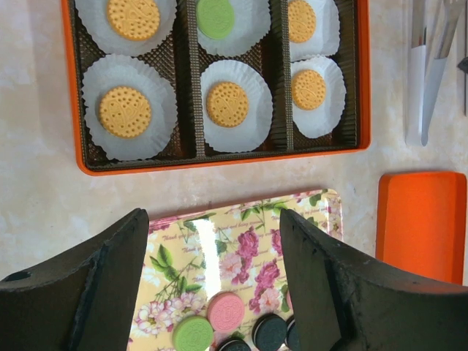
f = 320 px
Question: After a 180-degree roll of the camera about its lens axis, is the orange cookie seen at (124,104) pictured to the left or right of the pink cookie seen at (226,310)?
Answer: right

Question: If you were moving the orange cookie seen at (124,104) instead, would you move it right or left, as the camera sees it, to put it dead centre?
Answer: right

